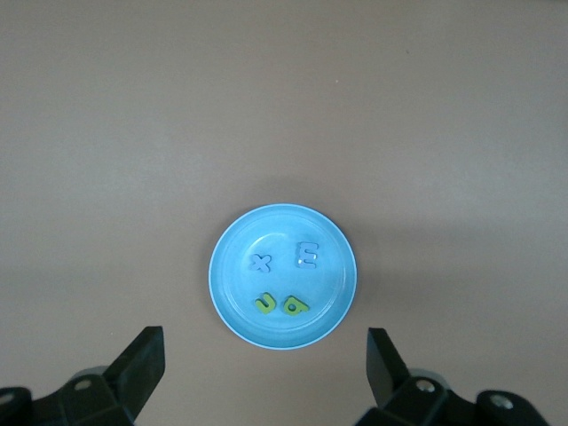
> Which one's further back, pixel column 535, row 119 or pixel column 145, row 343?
Pixel column 535, row 119
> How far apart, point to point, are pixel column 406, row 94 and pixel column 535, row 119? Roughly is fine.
~20cm
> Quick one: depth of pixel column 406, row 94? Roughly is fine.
~49cm
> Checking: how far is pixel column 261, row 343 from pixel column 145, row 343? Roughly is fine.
~36cm
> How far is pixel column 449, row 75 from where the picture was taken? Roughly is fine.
~49cm
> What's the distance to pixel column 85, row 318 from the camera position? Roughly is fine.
~48cm
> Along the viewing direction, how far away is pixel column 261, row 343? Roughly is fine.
~47cm
